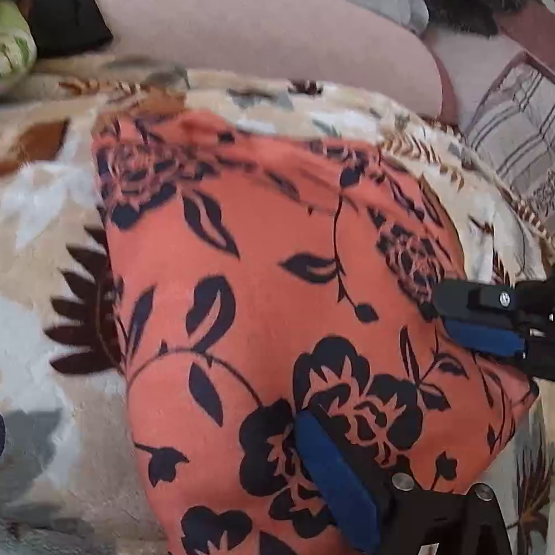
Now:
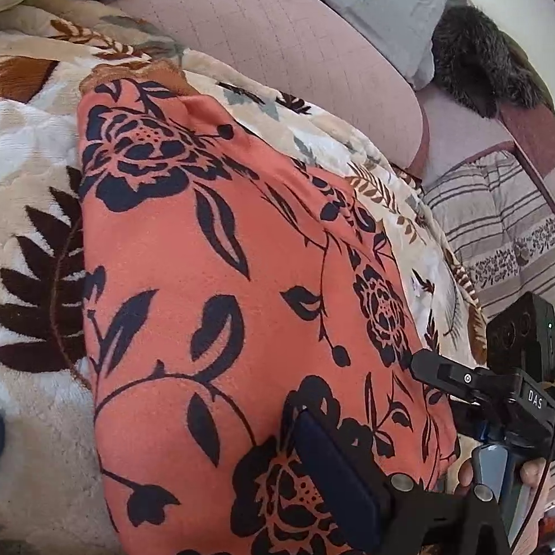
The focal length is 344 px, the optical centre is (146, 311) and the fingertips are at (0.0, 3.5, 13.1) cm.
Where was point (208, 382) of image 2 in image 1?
[204, 352]
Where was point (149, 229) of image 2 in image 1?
[148, 237]
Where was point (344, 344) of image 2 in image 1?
[369, 302]
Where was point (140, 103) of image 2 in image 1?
[138, 135]
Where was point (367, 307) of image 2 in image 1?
[396, 264]
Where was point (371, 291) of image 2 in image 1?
[401, 249]
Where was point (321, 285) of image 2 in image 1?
[335, 248]
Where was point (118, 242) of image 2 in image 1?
[129, 255]
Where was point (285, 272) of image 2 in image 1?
[284, 244]
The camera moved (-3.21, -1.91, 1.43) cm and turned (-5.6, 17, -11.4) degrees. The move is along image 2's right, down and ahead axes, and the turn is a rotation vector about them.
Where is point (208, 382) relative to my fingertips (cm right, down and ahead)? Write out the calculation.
Match in image 1: (204, 352)
Lens distortion: small
With the camera's turn undone = (204, 352) rotated by (5.6, -17, 11.4) degrees = (96, 318)
Shift in x = 96 - 208 = -112 px
Pixels from centre = 96 - 146 = -50 px
Depth = (focal length * move right - pixels from centre * move ahead) / shift = (344 * (-3.21) - (-50) * 1.43) / (-112) = (-1104.24 - (-71.5)) / (-112) = -1032.74 / (-112) = 9.2 cm
Right of the camera = (x - centre x) * depth / focal length = (208 - 146) * 9.2 / 344 = 1.7 cm
Down from the camera = (y - centre y) * depth / focal length = (382 - 311) * 9.2 / 344 = 1.9 cm
Offset = (right, down, depth) - fingertips = (1.7, 1.9, 9.2) - (0.0, 3.5, 13.1) = (1.7, -1.6, -3.9) cm
Between the fingers? no
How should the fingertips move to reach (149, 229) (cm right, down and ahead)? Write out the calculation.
Match in image 1: (148, 237)
Lens distortion: small
With the camera's turn undone = (148, 237) rotated by (5.6, -17, 11.4) degrees = (62, 189)
Shift in x = 62 - 149 = -87 px
Pixels from centre = 62 - 146 = -84 px
Depth = (focal length * move right - pixels from centre * move ahead) / shift = (344 * (-3.21) - (-84) * 1.43) / (-87) = (-1104.24 - (-120.12)) / (-87) = -984.12 / (-87) = 11.3 cm
Right of the camera = (x - centre x) * depth / focal length = (149 - 146) * 11.3 / 344 = 0.1 cm
Down from the camera = (y - centre y) * depth / focal length = (229 - 311) * 11.3 / 344 = -2.7 cm
Offset = (right, down, depth) - fingertips = (0.1, -2.7, 11.3) - (0.0, 3.5, 13.1) = (0.1, -6.2, -1.8) cm
Between the fingers? no
